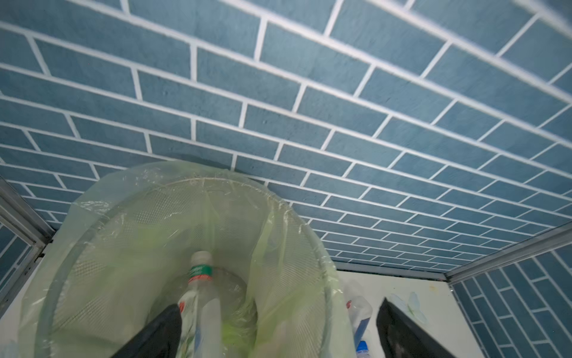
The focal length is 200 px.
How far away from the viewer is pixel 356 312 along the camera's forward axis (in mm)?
478

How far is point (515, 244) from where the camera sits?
0.582 metres

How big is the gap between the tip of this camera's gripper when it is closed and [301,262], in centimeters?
19.2

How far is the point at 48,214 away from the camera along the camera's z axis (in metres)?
0.414

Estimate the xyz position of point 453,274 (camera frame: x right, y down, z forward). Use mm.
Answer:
(637, 267, 726)

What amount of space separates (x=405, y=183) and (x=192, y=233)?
39.4cm

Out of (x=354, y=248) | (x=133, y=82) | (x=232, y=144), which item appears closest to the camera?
(x=133, y=82)

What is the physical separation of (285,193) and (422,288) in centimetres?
60.6

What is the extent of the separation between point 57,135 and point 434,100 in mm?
514

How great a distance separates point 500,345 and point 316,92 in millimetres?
900

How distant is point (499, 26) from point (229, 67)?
0.279m

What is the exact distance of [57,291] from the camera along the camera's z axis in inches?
6.47

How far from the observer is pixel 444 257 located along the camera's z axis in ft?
2.098

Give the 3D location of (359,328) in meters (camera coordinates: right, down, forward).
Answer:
(0.187, 0.284, 0.459)

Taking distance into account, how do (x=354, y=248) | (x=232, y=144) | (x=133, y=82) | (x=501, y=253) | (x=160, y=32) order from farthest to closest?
(x=501, y=253) > (x=354, y=248) > (x=232, y=144) > (x=133, y=82) > (x=160, y=32)

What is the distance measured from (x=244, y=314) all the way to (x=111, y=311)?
0.845 ft

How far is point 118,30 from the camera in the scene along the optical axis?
199 mm

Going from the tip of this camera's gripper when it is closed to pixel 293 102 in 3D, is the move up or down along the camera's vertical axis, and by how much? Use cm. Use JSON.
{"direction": "up", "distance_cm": 16.2}

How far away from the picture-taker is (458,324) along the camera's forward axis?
61.9cm

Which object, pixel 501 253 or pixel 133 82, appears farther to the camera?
pixel 501 253

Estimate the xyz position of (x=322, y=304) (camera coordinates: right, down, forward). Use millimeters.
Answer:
(50, 115, 227)

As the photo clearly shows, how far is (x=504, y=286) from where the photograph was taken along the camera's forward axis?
2.017ft

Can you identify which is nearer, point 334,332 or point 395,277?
point 334,332

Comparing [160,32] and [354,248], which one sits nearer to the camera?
[160,32]

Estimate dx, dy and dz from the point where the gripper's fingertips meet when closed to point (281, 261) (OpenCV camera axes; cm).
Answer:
(0.5, 4.7, 22.7)

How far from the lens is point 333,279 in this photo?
23.7 centimetres

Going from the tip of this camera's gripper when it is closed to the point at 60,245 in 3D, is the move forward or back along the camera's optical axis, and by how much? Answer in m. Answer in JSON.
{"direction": "forward", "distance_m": 0.084}
